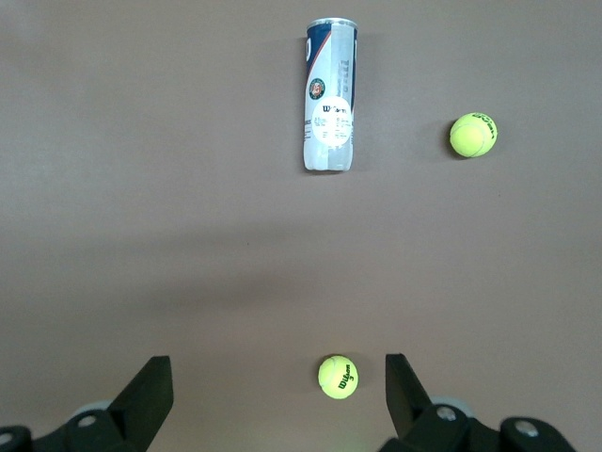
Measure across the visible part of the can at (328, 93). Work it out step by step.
Actual size ≈ 7.1 cm
Edge pixels: (306, 93), (354, 95)
Size in pixels = sqrt((354 - 306)^2 + (95 - 93)^2) = 48 px
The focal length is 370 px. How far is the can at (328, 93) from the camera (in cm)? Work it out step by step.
Distance from the camera = focal length * actual size / size in pixels = 370 * 7.1 / 48 = 54.7 cm
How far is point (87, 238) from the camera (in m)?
0.63
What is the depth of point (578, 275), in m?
0.63
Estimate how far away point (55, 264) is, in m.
0.64
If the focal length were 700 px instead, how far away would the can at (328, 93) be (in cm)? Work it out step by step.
Distance from the camera = focal length * actual size / size in pixels = 700 * 7.1 / 48 = 103.5 cm
